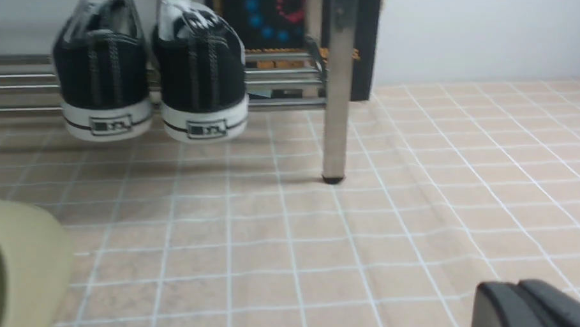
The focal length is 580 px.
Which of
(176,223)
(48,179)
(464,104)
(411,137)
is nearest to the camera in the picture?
(176,223)

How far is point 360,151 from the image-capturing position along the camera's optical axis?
0.63 m

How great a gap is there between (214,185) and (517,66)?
50.8 centimetres

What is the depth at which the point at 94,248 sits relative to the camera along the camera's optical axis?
459mm

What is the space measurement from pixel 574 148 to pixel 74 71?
507mm

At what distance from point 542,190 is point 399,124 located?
19.4cm

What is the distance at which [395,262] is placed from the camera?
44.3cm

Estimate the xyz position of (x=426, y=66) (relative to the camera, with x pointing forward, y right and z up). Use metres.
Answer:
(0.827, 0.191, 0.136)

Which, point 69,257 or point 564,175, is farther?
point 564,175

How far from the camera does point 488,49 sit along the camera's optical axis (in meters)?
0.82

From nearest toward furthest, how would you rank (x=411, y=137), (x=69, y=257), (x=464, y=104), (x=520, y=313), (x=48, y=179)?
(x=520, y=313) → (x=69, y=257) → (x=48, y=179) → (x=411, y=137) → (x=464, y=104)

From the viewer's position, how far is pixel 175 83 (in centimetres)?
45.2

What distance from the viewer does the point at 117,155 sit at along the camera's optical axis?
616mm

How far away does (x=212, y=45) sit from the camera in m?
0.44

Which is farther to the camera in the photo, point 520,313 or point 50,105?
point 50,105

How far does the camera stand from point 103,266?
43.6 centimetres

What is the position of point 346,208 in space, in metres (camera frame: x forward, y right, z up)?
(0.517, 0.051, -0.040)

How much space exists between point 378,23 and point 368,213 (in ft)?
1.09

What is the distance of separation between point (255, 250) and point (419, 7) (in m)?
0.47

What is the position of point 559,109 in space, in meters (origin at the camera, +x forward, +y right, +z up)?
(0.731, 0.332, 0.066)

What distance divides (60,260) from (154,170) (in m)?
0.20

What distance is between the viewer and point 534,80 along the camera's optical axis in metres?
0.83
